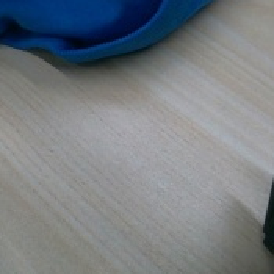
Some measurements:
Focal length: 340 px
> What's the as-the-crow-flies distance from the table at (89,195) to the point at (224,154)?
roughly 46 millimetres
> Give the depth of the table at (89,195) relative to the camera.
roughly 101 millimetres
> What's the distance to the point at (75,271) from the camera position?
roughly 90 millimetres
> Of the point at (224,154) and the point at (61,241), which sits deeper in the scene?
the point at (224,154)
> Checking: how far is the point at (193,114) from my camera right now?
roughly 122 millimetres
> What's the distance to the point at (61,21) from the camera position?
roughly 111 millimetres
